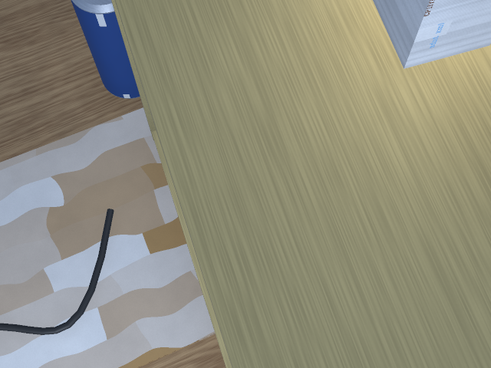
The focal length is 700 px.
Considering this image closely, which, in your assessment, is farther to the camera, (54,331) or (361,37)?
(54,331)

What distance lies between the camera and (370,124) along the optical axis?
28.5cm

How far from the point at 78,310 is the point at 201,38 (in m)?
0.31

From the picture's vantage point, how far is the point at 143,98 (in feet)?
1.77

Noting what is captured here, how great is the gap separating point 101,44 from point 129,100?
89 millimetres

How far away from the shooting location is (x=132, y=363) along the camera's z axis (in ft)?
1.76

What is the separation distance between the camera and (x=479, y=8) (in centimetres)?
26.7

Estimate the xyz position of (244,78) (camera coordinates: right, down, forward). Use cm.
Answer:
(0.0, -4.4, 29.4)

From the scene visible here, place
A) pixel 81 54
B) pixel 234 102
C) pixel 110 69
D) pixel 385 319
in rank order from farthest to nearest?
pixel 81 54 > pixel 110 69 > pixel 234 102 > pixel 385 319

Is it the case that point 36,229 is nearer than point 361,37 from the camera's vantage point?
No

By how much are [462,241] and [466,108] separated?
5.8 centimetres

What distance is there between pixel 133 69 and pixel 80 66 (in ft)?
0.52

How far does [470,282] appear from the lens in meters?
0.26

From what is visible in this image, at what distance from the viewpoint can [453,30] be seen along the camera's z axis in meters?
0.28

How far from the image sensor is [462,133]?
11.15 inches

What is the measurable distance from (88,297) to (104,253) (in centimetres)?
3.7

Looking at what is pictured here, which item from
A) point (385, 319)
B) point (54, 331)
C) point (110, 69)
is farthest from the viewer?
point (110, 69)

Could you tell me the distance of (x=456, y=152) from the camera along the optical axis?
0.28m

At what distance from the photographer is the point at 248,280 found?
0.856 ft

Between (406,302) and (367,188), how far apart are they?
4.7cm

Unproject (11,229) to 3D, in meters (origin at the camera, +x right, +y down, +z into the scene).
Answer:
(-0.195, 0.038, 0.578)

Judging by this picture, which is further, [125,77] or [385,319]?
[125,77]

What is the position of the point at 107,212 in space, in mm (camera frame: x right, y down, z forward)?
(-114, 24, 578)
